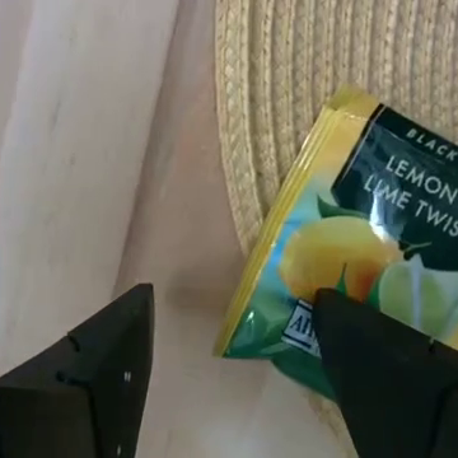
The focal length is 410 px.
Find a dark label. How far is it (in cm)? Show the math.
Location: (430, 192)
Edge pixels: (399, 241), (454, 143)
Size in pixels = √((454 - 399)² + (241 - 143)²) = 112 px
Actual size ≈ 2.6 cm
Distance = focal length × actual size / size in pixels = 410 × 2.6 / 112 = 9.5 cm
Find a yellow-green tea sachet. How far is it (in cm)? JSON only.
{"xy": [405, 224], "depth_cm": 9.8}
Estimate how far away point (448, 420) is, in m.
0.06
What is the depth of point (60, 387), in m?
0.06
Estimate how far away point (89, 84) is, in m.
0.10
